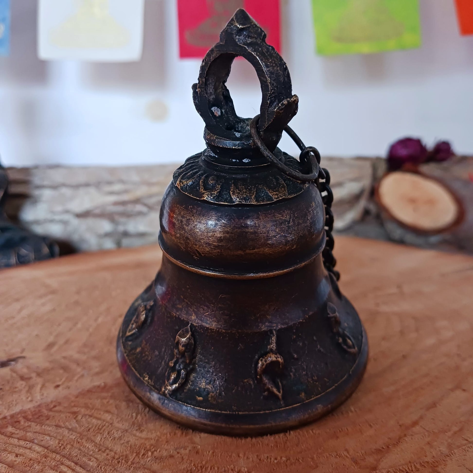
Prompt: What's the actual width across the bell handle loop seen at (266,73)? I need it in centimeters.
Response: ~3.1 cm.

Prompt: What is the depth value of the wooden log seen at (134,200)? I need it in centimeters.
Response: ~43.2 cm.

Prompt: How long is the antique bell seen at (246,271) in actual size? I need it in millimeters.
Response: ~143 mm.

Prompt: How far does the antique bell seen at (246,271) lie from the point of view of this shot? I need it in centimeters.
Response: ~24.9 cm.

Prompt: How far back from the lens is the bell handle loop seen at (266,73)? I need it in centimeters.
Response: ~23.5 cm.

